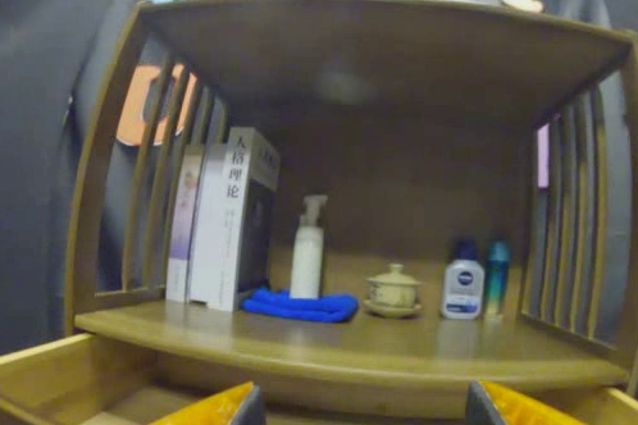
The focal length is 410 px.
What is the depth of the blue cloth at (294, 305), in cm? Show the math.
Physical size ≈ 14.6 cm
Opposite edges: (244, 301), (356, 310)
Apparent size = √((356 - 244)² + (310 - 301)²) = 112 px
Distance = focal length × physical size / apparent size = 410 × 14.6 / 112 = 53.4 cm
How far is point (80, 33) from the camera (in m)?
0.928
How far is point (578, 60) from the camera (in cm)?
39.4
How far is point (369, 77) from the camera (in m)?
0.522
